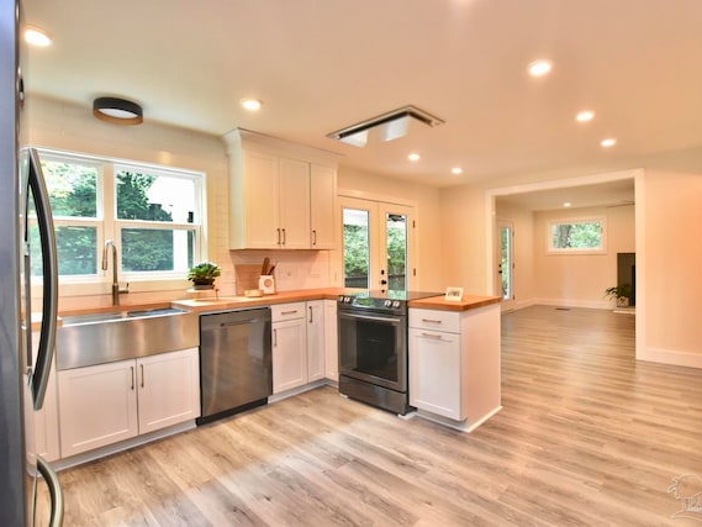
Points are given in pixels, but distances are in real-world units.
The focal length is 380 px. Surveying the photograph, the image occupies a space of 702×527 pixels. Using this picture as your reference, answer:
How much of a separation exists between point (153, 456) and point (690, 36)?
12.8 feet

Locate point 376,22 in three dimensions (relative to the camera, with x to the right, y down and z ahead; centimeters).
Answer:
(13, -118, 188)

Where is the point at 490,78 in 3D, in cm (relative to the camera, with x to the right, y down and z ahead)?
(90, -119, 245)

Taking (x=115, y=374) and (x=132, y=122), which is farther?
(x=132, y=122)

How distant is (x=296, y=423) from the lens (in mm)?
2910

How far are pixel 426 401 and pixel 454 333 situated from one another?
60 centimetres

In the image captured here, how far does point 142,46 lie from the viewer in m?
2.08

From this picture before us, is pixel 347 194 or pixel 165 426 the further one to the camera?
pixel 347 194

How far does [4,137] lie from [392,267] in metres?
4.99

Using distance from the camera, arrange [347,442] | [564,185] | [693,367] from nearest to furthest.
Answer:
[347,442]
[693,367]
[564,185]

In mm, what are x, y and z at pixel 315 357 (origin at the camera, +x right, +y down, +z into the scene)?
(-333, 882, 3627)

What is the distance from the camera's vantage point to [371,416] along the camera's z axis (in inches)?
119

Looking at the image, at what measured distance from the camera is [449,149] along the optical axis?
410 cm

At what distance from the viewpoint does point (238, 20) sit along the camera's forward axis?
1866 millimetres

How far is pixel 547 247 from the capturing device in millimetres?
9142

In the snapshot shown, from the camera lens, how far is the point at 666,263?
4229 mm

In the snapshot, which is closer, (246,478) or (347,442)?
(246,478)

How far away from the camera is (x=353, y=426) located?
2.84 metres

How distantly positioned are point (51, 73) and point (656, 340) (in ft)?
19.7

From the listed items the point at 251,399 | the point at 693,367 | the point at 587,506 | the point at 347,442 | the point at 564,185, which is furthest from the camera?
the point at 564,185

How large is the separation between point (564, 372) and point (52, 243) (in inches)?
173

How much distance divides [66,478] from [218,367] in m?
1.05

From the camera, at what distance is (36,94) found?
2.66m
